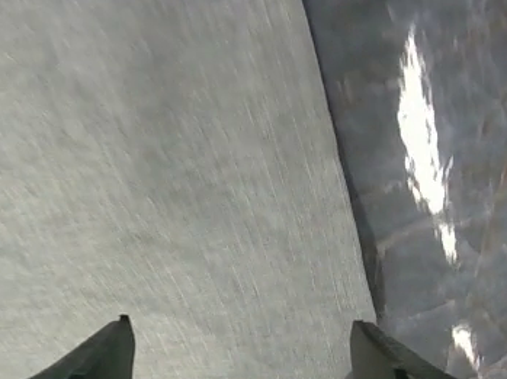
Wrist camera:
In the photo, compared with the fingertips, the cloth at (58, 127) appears higher.
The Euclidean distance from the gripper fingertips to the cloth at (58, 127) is 11.7 cm.
